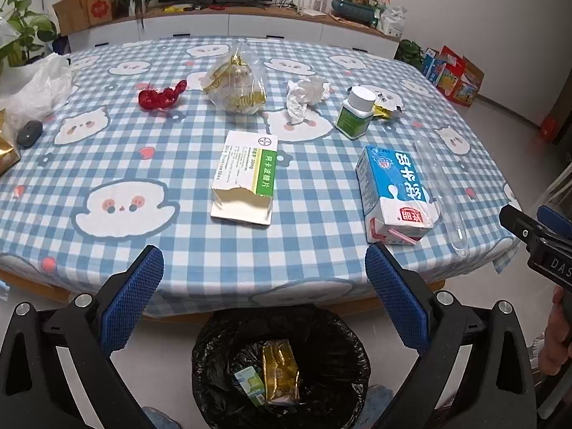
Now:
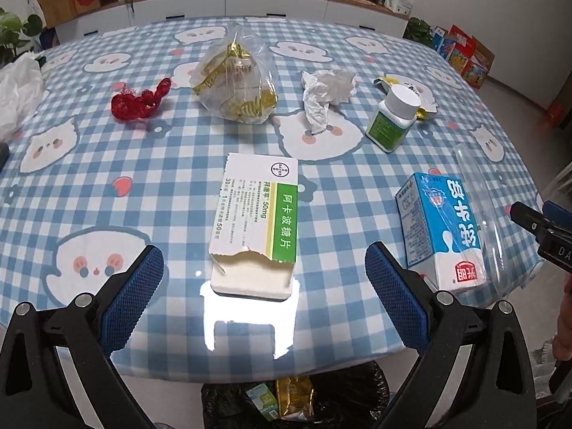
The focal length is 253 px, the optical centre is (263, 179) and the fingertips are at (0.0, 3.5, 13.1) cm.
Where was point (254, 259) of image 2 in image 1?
[243, 200]
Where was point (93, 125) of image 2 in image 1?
[121, 112]
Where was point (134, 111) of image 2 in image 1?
[156, 103]
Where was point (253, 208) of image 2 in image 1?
[244, 162]
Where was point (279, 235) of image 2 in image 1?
[261, 179]
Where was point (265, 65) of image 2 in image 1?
[258, 73]
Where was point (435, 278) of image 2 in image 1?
[381, 215]
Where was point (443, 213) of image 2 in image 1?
[389, 173]
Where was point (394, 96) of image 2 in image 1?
[354, 94]
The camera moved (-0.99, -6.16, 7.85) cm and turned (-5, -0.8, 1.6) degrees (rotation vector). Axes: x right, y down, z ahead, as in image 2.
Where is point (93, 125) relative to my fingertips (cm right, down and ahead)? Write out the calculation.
Match in image 1: (121, 112)
Lens distortion: large, but it has little effect on this depth
Corrected for the turn = (121, 112) rotated by (5, 0.8, -1.6) degrees = (120, 92)
Parallax in y = 92 - 125 = -33 px
Pixels from centre = 92 - 179 = -87 px
Depth = (focal length * move down - pixels from centre * move ahead) / parallax = (253 * (-6.16) - (-87) * 7.85) / (-33) = (-1558.48 - (-682.95)) / (-33) = -875.53 / (-33) = 26.5 cm
Right of the camera ~ -21.8 cm
Down from the camera ~ -7.0 cm
Offset = (right, down, depth) - fingertips = (-21.8, -7.0, 26.5) - (0.0, 3.5, 13.1) = (-21.8, -10.5, 13.4) cm
Would closing now pinch that exact spot? no
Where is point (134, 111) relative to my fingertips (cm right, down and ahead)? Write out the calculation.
Match in image 1: (156, 103)
Lens distortion: too large to triangulate
Depth by eye ~ 25.1 cm
Right of the camera ~ -14.5 cm
Down from the camera ~ -7.6 cm
Offset = (right, down, depth) - fingertips = (-14.5, -7.6, 25.1) - (0.0, 3.5, 13.1) = (-14.5, -11.1, 12.0) cm
Would closing now pinch that exact spot? no
